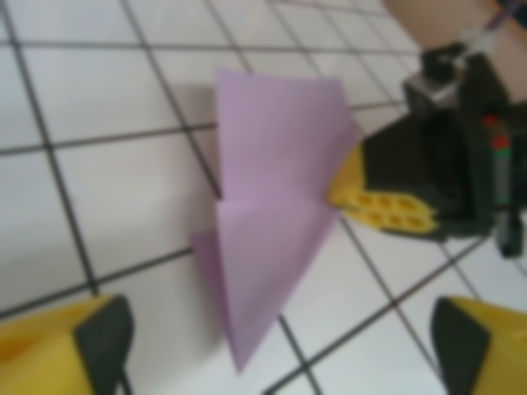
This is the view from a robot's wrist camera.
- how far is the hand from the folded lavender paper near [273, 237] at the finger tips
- roughly 13.2cm
